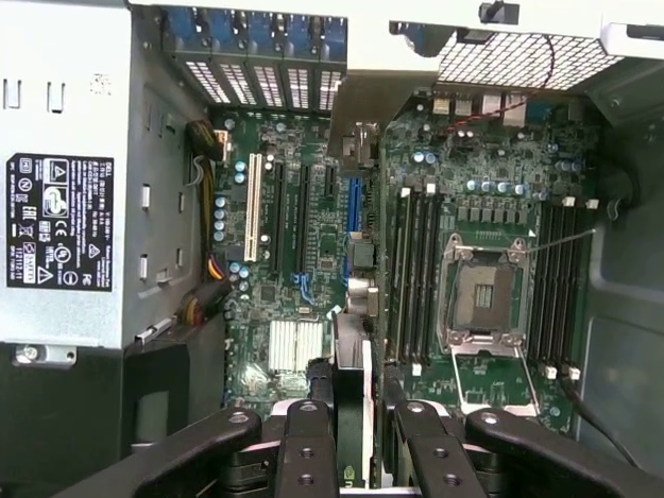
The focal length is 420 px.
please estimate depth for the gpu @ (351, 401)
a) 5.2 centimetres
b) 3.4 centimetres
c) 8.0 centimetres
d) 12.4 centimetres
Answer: d
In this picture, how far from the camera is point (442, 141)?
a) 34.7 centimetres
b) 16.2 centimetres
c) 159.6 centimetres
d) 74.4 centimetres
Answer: a
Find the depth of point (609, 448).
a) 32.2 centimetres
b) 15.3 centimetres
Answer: a
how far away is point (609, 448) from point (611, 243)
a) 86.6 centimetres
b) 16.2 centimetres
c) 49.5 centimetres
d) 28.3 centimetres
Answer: b
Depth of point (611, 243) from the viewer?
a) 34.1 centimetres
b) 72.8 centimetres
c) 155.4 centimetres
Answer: a
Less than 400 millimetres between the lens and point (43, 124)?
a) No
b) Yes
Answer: b
